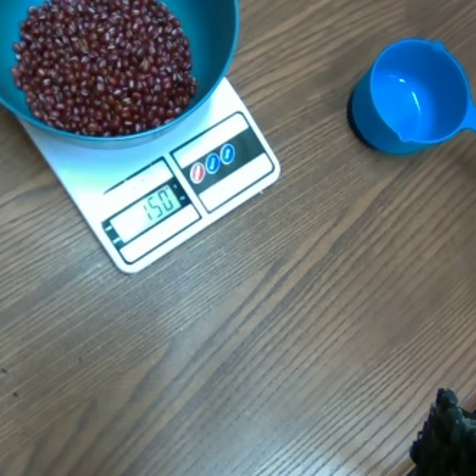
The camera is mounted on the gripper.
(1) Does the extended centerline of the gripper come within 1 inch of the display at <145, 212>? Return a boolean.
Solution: False
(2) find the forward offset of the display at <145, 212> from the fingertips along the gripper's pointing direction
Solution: 262 millimeters
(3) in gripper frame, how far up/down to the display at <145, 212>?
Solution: 51 millimeters down
